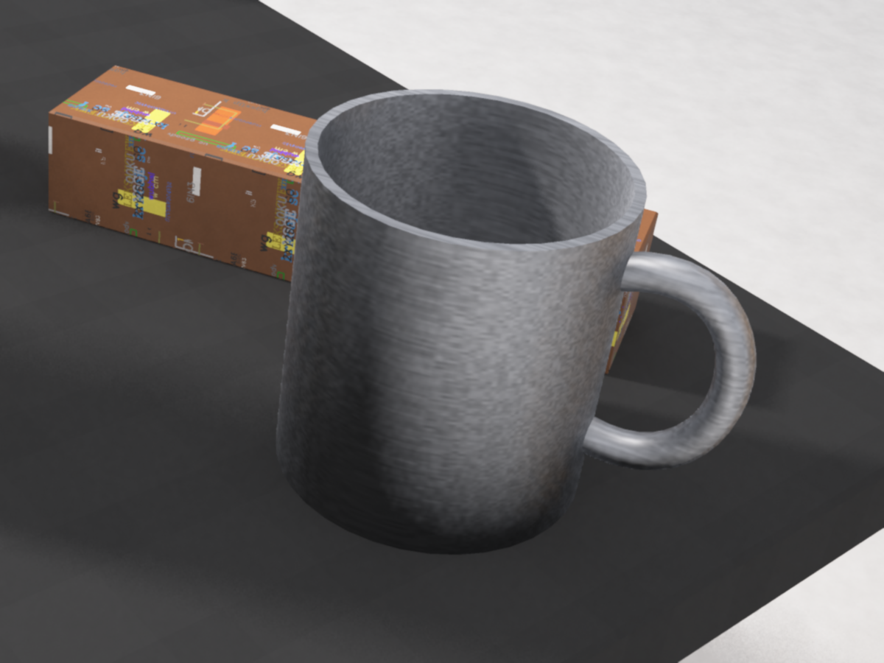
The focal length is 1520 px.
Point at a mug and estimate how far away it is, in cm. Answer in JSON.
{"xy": [471, 336], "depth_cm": 34.9}
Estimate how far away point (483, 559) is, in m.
0.385
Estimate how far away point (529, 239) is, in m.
0.421
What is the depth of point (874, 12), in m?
3.541
